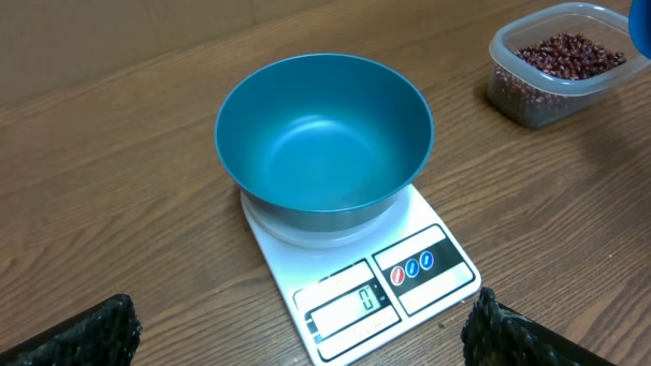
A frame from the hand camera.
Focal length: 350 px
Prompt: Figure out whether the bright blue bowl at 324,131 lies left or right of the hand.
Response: right

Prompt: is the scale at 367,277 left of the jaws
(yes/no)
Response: no

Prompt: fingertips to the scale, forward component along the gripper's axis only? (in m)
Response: approx. 0.154 m

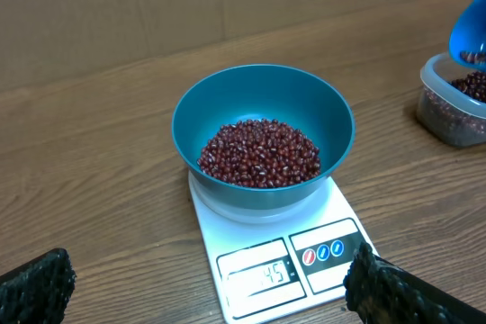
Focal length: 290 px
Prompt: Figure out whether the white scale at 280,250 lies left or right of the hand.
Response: right

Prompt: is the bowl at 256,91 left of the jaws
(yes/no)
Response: no

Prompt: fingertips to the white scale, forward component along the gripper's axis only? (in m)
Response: approx. 0.141 m

